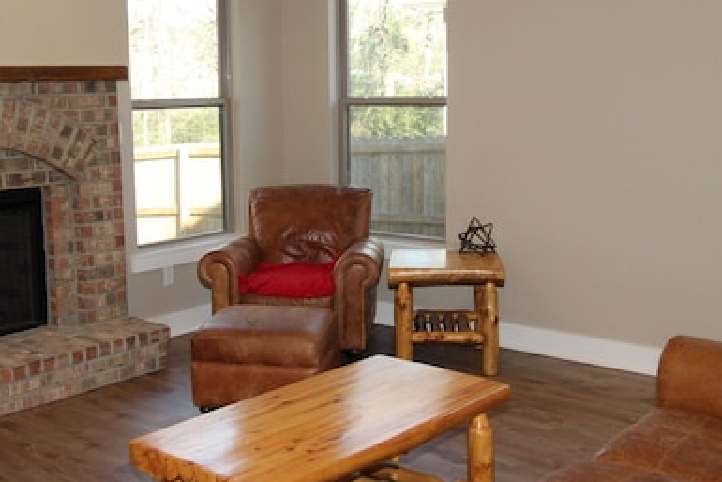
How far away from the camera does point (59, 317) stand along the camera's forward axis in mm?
4985

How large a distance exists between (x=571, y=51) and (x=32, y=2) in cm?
276

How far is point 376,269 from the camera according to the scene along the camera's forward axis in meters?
4.82

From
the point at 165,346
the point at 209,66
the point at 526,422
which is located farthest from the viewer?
the point at 209,66

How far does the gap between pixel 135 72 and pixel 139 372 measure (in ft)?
5.68

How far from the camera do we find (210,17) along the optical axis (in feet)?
19.1

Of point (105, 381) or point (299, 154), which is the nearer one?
point (105, 381)

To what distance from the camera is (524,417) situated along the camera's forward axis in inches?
169

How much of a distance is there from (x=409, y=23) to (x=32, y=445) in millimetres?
3264

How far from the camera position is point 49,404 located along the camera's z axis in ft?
14.4

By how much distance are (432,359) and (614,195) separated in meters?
1.26

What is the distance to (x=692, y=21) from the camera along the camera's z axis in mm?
4627

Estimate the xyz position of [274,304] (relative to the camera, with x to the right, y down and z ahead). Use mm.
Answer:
(-444, 327, 4880)

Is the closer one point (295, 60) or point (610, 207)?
point (610, 207)

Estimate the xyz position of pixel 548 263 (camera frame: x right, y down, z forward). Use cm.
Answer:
(100, 12, 524)

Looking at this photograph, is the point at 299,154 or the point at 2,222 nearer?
the point at 2,222

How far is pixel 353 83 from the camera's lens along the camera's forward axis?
237 inches

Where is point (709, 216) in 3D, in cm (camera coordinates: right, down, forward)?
(165, -12, 470)

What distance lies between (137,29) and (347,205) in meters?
1.57

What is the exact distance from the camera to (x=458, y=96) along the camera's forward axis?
17.8ft

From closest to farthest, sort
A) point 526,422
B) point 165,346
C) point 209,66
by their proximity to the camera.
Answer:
point 526,422 < point 165,346 < point 209,66

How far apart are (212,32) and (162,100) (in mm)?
626

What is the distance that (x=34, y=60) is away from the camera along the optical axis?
472cm
